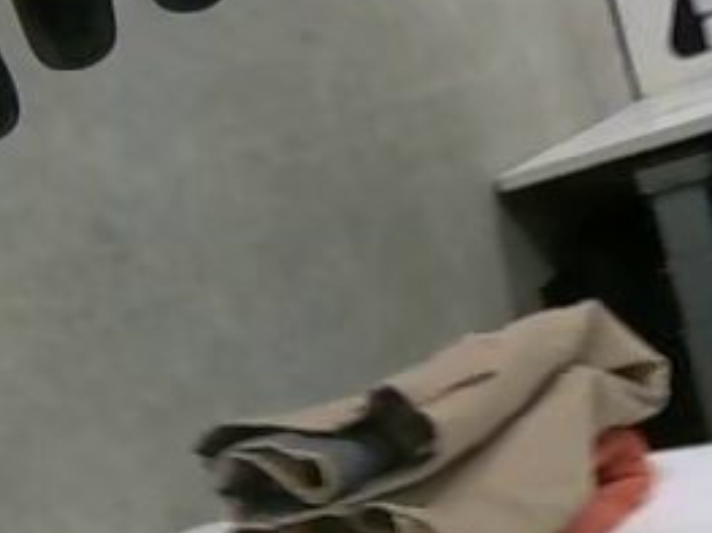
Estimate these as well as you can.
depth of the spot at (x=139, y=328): 0.97 meters
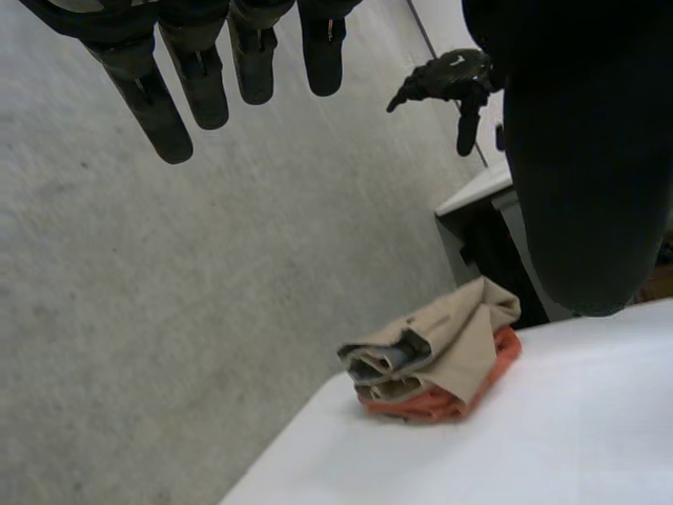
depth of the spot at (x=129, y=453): 0.60 meters
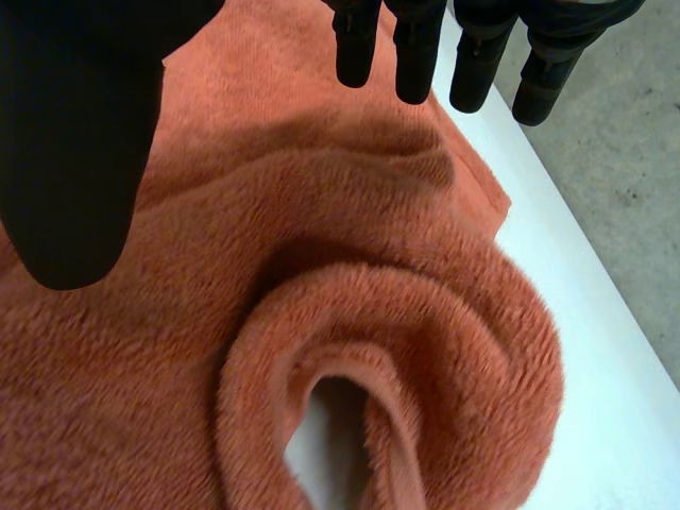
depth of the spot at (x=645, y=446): 0.38 meters
